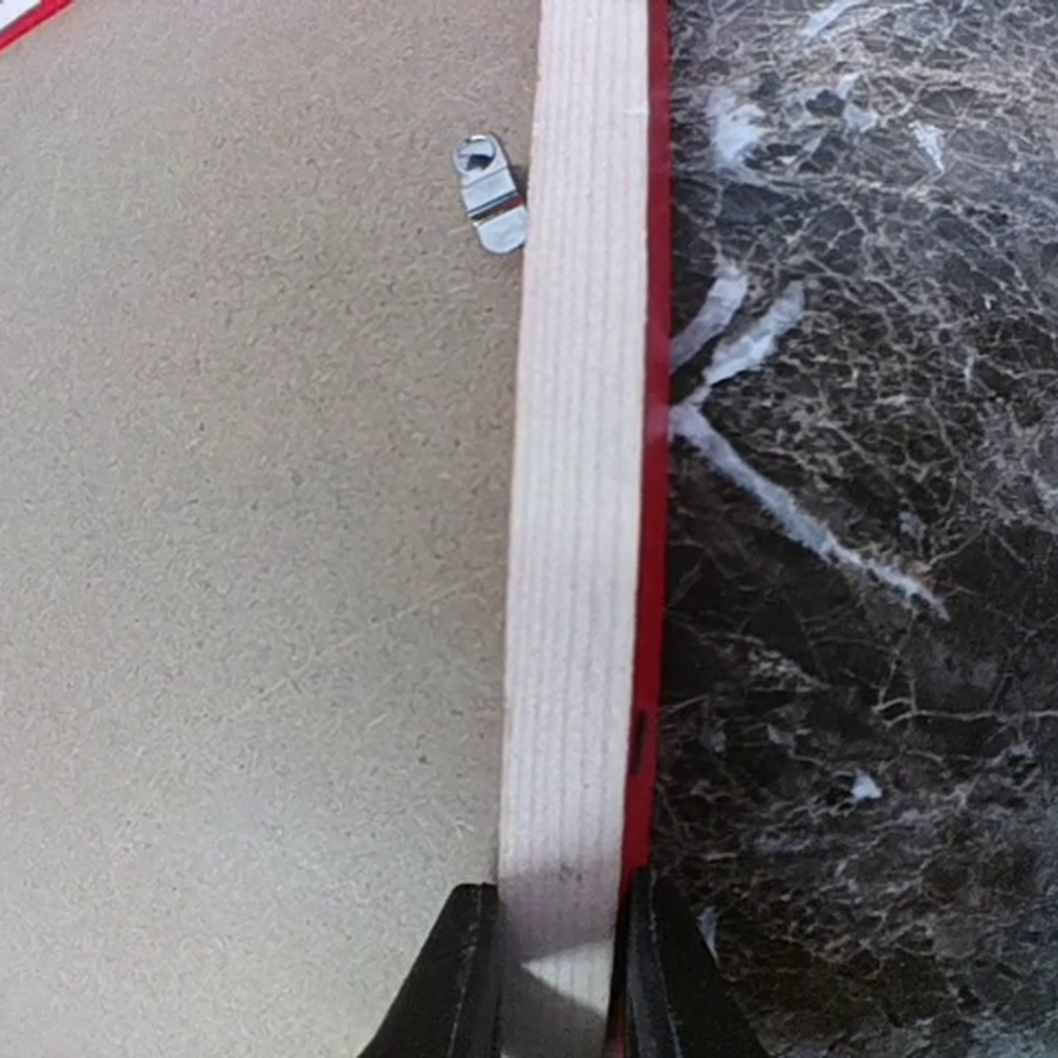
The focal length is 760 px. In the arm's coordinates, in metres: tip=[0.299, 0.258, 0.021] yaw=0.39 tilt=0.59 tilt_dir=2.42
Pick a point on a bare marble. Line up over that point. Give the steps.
Bare marble: at (973, 787)
Going straight down, the gripper lands at: (562, 913)
Error right in the picture ≈ 0.055 m
Error up in the picture ≈ 0.016 m
Picture right, in the arm's axes = (cos(yaw), sin(yaw)) = (cos(0.39), sin(0.39)) = (0.925, 0.380)
Picture up, in the arm's axes = (-sin(yaw), cos(yaw)) = (-0.380, 0.925)
Move = error right × picture right + error up × picture up = 0.055 × (0.925, 0.380) + 0.016 × (-0.380, 0.925) = (0.045, 0.036) m
Goal = tip + move = (0.299, 0.258) + (0.045, 0.036) = (0.344, 0.294) m
Length of the move = √(0.045² + 0.036²) = 0.058 m
Lined up to begin with (within 0.02 m)? 0.058 ≥ 0.02, so no
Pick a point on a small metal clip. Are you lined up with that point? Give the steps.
Small metal clip: at (494, 199)
Going straight down, the gripper lands at: (562, 913)
Error right in the picture ≈ -0.010 m
Error up in the picture ≈ 0.101 m
Picture right, in the arm's axes = (cos(yaw), sin(yaw)) = (cos(0.39), sin(0.39)) = (0.925, 0.380)
Picture up, in the arm's axes = (-sin(yaw), cos(yaw)) = (-0.380, 0.925)
Move = error right × picture right + error up × picture up = -0.010 × (0.925, 0.380) + 0.101 × (-0.380, 0.925) = (-0.048, 0.090) m
Goal = tip + move = (0.299, 0.258) + (-0.048, 0.090) = (0.251, 0.348) m
Length of the move = √((-0.048)² + 0.090²) = 0.102 m
Lined up (within 0.02 m)? 0.102 ≥ 0.02, so no
